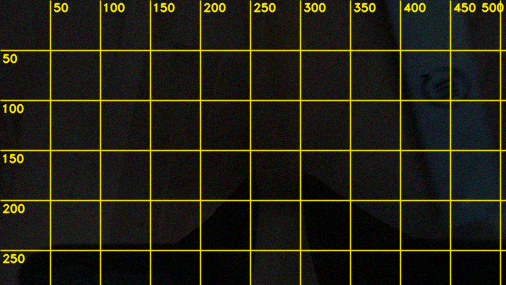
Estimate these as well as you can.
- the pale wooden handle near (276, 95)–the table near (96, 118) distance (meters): 0.072
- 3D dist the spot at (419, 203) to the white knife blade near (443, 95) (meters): 0.046
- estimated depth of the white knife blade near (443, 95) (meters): 0.093
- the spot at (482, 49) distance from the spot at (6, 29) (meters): 0.178
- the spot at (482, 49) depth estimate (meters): 0.094
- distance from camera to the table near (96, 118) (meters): 0.102
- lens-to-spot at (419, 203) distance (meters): 0.109
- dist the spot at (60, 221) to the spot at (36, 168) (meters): 0.025
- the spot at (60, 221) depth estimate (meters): 0.112
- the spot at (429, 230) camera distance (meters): 0.111
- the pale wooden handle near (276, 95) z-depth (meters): 0.096
